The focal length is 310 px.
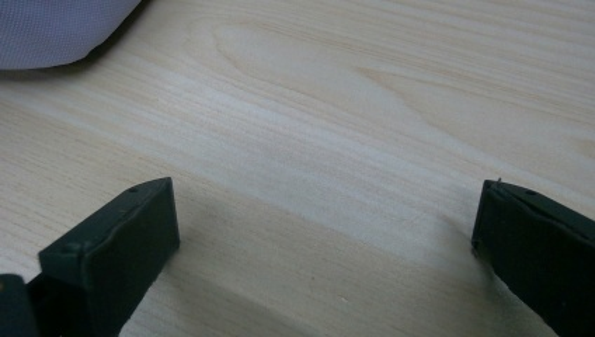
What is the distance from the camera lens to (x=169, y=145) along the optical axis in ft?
0.37

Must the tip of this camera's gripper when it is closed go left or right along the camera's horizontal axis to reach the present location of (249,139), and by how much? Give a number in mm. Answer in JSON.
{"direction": "left", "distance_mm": 27}

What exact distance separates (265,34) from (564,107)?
0.421 feet

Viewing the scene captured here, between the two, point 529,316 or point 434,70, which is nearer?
point 529,316

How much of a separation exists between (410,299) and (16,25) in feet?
0.53

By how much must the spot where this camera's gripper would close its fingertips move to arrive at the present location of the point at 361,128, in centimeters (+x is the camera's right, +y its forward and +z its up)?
(1.6, 0.4, 2.2)

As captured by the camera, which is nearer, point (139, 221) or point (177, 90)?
point (139, 221)

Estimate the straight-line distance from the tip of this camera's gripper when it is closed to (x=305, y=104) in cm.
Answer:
3.4

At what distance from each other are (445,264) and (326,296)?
0.126 ft

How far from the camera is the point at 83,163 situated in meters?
0.11

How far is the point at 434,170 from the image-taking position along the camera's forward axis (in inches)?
4.28

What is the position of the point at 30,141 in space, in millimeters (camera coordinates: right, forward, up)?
(-101, 115, 10)

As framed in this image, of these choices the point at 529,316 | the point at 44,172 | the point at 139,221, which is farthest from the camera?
the point at 44,172

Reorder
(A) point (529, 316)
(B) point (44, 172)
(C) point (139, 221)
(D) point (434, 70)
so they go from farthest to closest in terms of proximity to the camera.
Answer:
(D) point (434, 70) > (B) point (44, 172) > (A) point (529, 316) > (C) point (139, 221)

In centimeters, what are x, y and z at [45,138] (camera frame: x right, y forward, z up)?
(-9.6, 11.5, 1.1)

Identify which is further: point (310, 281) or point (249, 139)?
point (249, 139)

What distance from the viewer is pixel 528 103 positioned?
122 mm

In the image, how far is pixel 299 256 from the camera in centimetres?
9.6

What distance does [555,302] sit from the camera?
62 mm

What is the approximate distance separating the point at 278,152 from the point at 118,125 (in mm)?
64

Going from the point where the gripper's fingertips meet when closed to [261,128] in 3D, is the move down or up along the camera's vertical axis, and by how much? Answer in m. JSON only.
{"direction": "up", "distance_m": 0.022}

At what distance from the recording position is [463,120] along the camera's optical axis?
0.12m

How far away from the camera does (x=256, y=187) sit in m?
0.11

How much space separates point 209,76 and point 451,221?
0.11 metres

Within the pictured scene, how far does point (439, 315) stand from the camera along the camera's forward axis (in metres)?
0.09

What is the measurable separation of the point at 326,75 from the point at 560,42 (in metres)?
0.11

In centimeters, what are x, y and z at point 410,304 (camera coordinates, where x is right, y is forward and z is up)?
(3.3, 8.9, -4.0)
